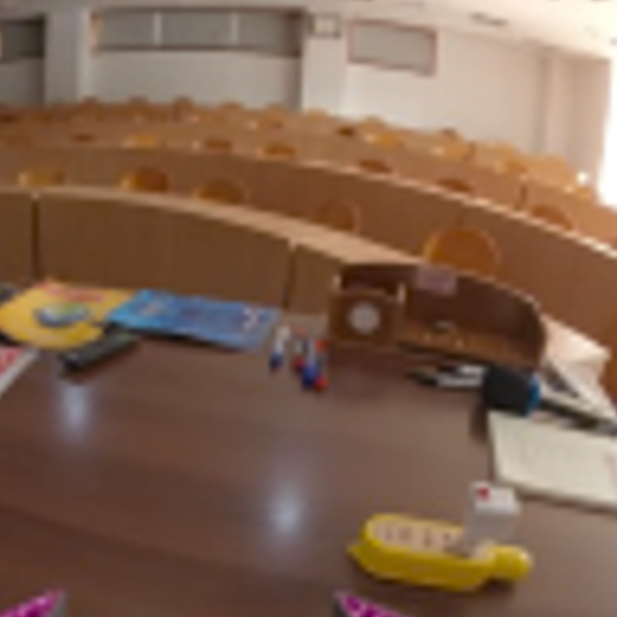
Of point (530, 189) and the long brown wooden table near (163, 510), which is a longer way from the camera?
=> point (530, 189)
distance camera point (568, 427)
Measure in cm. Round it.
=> 81cm
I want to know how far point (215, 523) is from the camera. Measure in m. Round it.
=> 0.54m
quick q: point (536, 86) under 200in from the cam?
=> no
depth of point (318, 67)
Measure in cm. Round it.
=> 670cm
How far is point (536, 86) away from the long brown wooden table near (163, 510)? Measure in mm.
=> 7416mm
